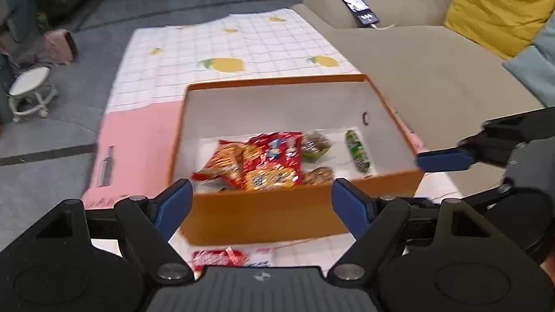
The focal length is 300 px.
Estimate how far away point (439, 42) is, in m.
0.836
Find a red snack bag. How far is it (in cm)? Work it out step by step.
Position in the image: (270, 157)
Opposite edges: (243, 161), (300, 161)
Span in pixels = 300 - 243 = 57 px
Real span: about 7.7 cm
Depth = focal length * real span / span in pixels = 300 * 7.7 / 57 = 40.5 cm
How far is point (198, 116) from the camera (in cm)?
48.4
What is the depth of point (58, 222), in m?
0.074
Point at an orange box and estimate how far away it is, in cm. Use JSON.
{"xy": [241, 109], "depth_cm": 48.5}
